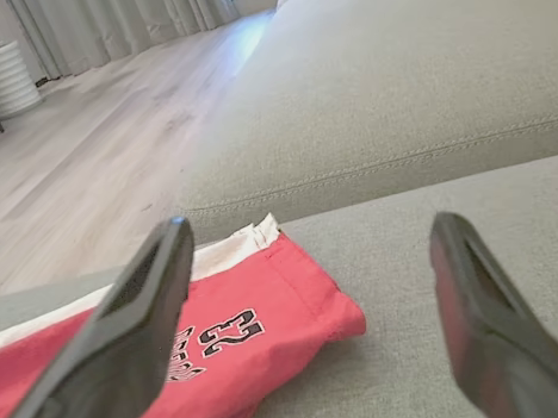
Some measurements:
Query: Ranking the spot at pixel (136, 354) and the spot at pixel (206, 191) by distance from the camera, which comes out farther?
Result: spot at pixel (206, 191)
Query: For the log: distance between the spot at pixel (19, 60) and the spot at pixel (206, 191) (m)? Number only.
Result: 3.059
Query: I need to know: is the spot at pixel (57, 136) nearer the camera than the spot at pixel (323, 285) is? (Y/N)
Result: N
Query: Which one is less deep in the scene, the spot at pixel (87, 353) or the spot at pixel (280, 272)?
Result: spot at pixel (87, 353)
